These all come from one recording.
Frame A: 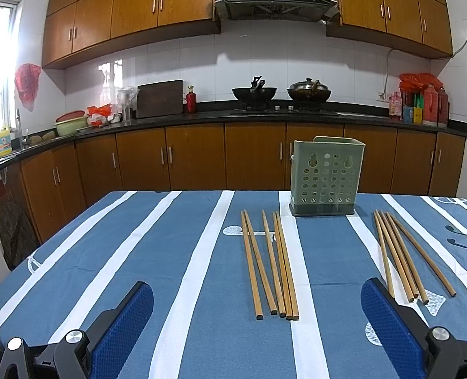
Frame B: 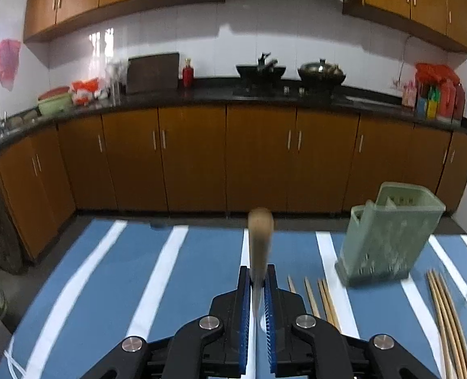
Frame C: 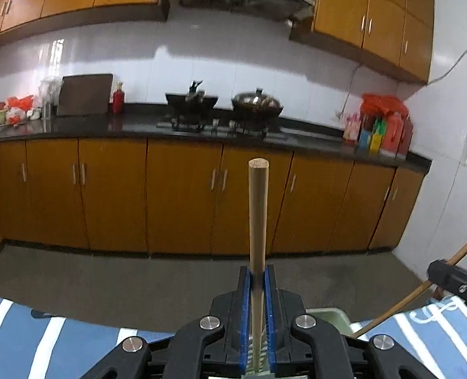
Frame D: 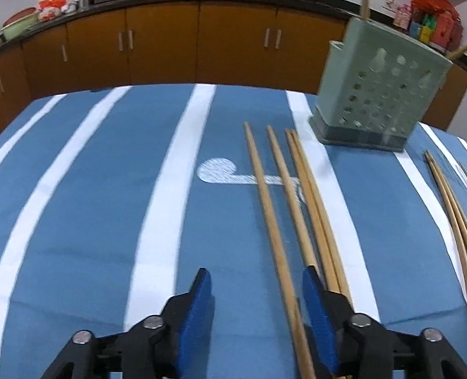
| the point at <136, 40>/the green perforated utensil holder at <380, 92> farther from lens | the point at <136, 40> |
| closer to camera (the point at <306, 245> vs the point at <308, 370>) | the point at <308, 370> |
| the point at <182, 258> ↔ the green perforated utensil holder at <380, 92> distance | 0.24 meters |
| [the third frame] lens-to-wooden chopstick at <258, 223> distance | 0.10 meters |
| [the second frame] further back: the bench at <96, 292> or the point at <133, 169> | the point at <133, 169> |
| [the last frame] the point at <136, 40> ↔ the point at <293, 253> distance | 1.38 meters |
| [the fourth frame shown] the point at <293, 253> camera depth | 0.17 meters |
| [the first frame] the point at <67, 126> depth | 1.82 meters |
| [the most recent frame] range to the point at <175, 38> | 1.12 meters |
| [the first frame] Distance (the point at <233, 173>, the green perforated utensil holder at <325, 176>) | 1.21 meters |
